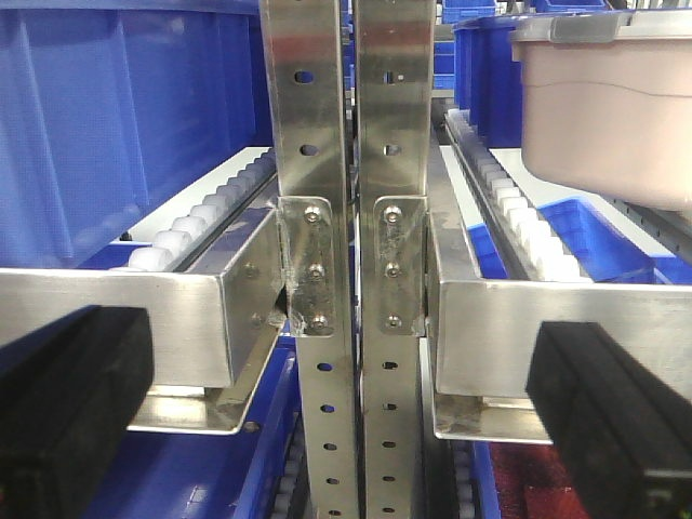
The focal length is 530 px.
Query: Let me know the depth of point 542,150. Answer in a sentence.
Result: The depth is 49.6 cm.
Query: does the white bin at 615,119 sit further than 90 cm away from the lens
(Y/N)
Result: N.
Query: Give the depth of point 53,78 relative to the camera. Answer in a sentence.
Result: It's about 31.8 cm away.
Query: Find the difference in distance from the camera, point 231,450 versus point 439,367. Answer in a sentence.
Result: The gap is 53.4 cm.
Query: Looking at this photo, what's the depth of point 154,466? Tell me briefly.
Result: Around 83.1 cm.
Query: Distance of point 610,418 from the lens? Tell me briefly.
Result: About 8.2 cm.
Query: What's the length of the vector from point 610,418 to the white bin at 615,119? Tell me briefly.
Result: 40.2 cm
Query: How distant is point 53,78 from point 231,450? Answer in a sentence.
Result: That's roughly 65.5 cm.
